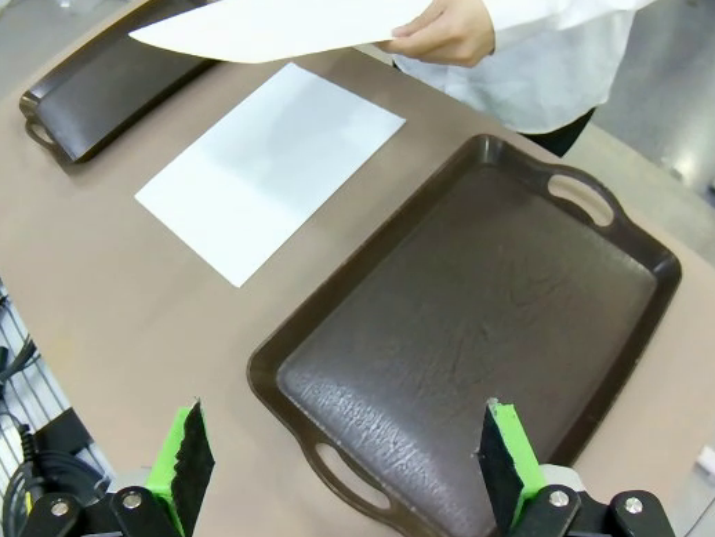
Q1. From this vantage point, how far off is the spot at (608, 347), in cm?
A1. 44.5 centimetres

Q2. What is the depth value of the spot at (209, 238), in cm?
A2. 55.6 centimetres

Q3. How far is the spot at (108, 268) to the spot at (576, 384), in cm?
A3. 53.2 centimetres

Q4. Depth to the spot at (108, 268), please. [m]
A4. 0.551 metres

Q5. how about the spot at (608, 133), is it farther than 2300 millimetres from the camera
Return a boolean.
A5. false

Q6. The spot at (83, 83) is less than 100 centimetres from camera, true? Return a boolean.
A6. true

